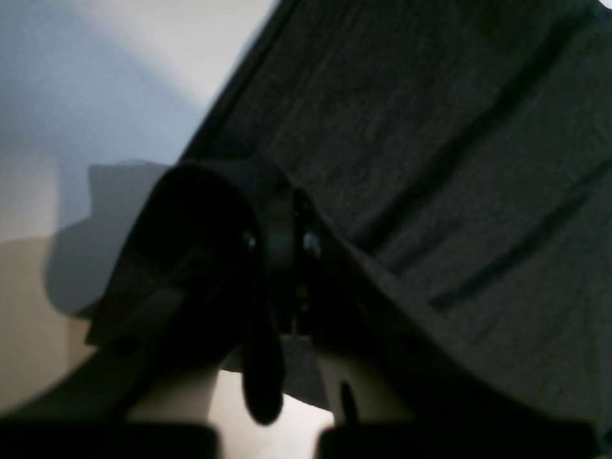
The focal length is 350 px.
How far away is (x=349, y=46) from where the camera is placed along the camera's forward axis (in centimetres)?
16.1

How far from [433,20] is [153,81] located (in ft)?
0.484

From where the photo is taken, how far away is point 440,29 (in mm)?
189

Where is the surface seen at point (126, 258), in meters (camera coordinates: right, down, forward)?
(-0.064, 0.010, 0.118)

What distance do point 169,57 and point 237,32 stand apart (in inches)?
1.15

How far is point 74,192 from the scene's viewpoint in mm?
110

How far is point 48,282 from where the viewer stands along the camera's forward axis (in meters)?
0.108

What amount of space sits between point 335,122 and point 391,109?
0.032 meters

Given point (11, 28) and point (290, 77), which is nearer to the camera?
point (11, 28)

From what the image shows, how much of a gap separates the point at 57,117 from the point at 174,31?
0.168ft

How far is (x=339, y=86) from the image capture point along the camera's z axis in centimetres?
16.0

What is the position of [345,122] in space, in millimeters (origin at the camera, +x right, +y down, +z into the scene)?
(18, -50, 164)

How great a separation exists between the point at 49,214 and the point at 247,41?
9.7cm

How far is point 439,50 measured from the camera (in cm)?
18.7

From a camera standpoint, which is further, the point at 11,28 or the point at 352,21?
the point at 352,21

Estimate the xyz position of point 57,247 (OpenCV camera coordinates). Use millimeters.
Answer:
(-83, 6, 109)

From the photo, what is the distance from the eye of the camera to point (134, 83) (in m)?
0.117

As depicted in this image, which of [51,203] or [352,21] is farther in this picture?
[352,21]

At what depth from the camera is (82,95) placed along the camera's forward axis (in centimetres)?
10.9

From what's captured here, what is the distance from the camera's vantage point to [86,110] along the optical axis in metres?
0.110
